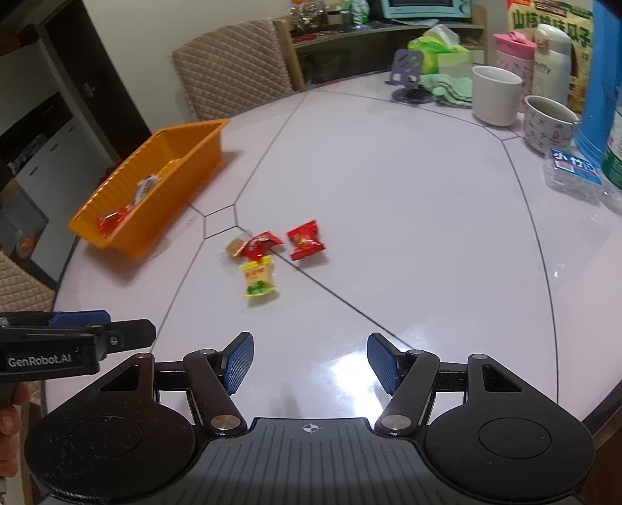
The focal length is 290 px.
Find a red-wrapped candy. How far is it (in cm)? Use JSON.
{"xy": [255, 248], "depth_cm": 28.8}
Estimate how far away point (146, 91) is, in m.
1.058
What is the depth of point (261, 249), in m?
0.290
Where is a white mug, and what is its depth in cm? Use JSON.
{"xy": [497, 88], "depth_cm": 29.5}
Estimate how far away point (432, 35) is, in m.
0.437
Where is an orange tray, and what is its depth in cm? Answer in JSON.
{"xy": [186, 167], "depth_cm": 37.4}
